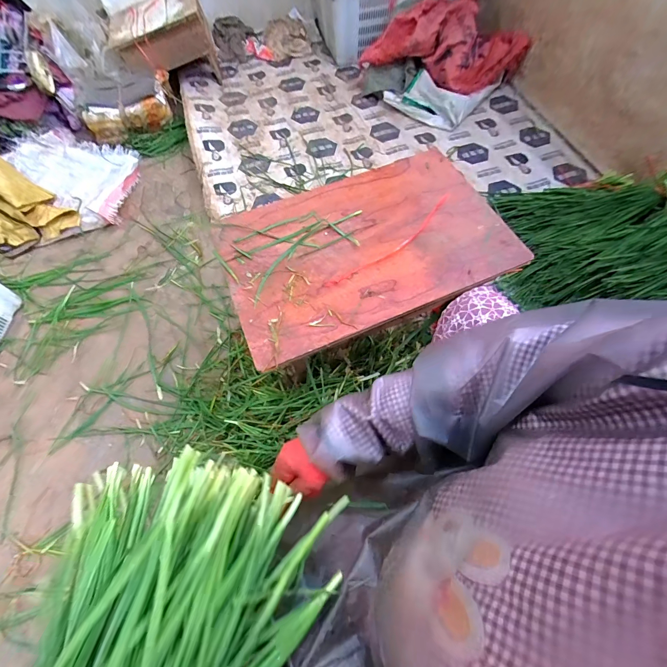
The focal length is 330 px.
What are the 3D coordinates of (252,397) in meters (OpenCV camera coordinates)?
(-0.207, 0.164, 0.838)

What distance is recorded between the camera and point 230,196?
1367mm

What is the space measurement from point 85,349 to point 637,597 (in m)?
1.36

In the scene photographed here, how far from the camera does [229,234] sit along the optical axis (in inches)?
29.19

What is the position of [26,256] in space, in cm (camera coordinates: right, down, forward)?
(-125.1, -31.4, 134.1)

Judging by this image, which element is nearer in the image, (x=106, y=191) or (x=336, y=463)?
(x=336, y=463)

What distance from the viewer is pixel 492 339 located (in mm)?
358

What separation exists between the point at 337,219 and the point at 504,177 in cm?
96.2

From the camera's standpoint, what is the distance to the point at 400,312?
24.82 inches

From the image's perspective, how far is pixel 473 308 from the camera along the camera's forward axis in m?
0.51

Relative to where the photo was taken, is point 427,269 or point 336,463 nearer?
point 336,463

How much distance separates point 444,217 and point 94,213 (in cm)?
139.3

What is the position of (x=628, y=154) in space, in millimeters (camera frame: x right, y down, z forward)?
(1053, -637, 1171)

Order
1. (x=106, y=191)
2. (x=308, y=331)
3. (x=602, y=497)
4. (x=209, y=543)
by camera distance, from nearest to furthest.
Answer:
(x=602, y=497), (x=209, y=543), (x=308, y=331), (x=106, y=191)

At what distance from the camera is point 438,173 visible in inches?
31.80

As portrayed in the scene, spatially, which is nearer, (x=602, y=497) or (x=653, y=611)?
(x=653, y=611)

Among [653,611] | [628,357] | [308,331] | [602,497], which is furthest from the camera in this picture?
[308,331]

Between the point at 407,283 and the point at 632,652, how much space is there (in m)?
0.57

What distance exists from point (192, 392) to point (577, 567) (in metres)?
0.99

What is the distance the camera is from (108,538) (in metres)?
0.34

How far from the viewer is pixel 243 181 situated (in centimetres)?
140.0

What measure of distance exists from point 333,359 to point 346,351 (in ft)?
0.14

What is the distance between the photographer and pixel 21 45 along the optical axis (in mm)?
1525
